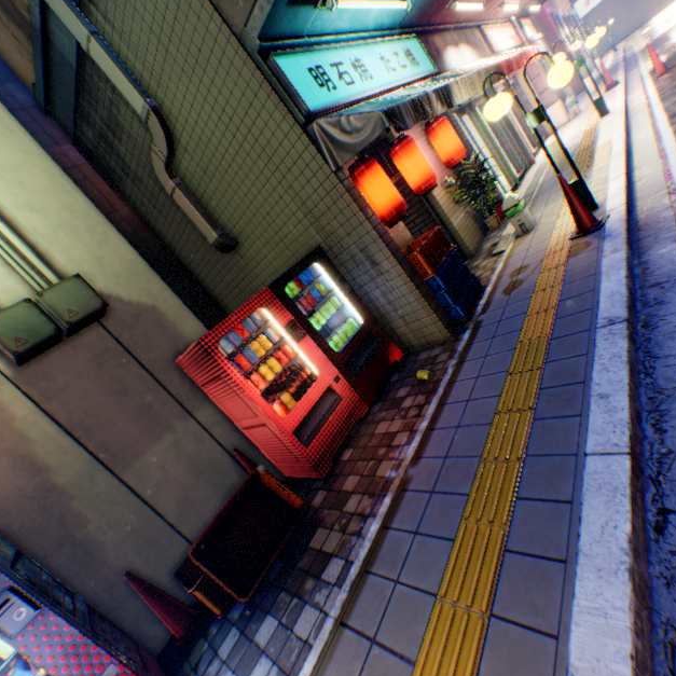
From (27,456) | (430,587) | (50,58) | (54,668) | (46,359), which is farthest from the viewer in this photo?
(50,58)

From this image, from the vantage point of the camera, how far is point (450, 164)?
6.72m

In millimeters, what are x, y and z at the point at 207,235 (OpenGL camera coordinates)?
(-2205, 1729, -5816)

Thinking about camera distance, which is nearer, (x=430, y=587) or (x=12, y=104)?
(x=430, y=587)

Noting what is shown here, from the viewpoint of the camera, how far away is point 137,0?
4.16 metres

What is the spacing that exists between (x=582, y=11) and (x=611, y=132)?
3962cm

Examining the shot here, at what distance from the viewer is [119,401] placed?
372 cm

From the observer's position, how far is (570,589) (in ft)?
5.49

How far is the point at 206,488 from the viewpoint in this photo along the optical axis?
4.00 m

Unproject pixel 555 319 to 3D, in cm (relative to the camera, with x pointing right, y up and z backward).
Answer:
(221, 19, -351)

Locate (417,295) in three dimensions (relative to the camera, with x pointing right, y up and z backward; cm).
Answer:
(107, 56, -463)

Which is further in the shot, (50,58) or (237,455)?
(50,58)

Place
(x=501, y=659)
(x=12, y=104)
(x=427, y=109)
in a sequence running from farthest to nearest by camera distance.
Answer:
(x=12, y=104) → (x=427, y=109) → (x=501, y=659)

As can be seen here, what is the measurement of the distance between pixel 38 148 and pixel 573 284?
20.4 feet

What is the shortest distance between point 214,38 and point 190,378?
398 centimetres

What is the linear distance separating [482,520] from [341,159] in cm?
394

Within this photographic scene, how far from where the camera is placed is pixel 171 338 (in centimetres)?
423

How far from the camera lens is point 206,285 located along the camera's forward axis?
23.9 feet

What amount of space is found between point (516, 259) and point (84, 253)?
593 cm

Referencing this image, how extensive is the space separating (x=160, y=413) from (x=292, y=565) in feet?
7.09

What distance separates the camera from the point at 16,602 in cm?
226

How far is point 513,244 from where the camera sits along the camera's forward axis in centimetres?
614

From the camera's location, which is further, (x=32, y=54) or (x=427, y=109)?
(x=32, y=54)
